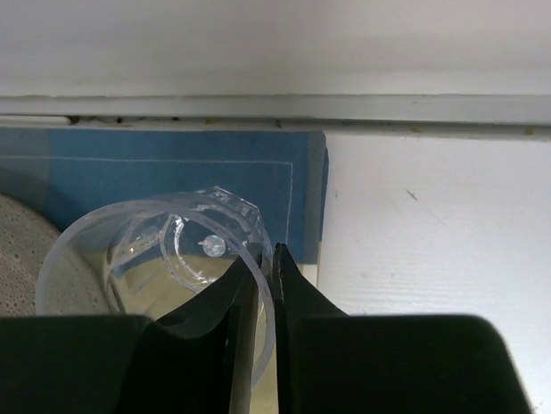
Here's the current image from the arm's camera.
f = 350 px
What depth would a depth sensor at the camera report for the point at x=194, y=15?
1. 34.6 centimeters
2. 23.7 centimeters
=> 2
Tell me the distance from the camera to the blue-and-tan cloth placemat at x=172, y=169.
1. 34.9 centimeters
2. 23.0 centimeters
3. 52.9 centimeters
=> 2
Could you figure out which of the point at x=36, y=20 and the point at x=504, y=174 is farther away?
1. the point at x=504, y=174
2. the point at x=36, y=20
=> 2
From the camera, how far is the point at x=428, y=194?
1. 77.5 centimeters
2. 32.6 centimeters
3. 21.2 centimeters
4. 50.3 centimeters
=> 3
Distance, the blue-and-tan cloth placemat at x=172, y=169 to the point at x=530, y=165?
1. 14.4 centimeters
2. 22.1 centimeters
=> 2
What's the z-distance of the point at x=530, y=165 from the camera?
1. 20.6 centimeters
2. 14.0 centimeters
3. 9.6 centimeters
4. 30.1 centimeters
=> 1
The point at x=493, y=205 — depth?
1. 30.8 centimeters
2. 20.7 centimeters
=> 2
